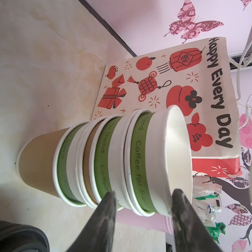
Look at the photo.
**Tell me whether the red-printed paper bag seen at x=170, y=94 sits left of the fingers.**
Nope

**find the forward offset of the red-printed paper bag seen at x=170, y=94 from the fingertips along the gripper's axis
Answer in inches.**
7.4

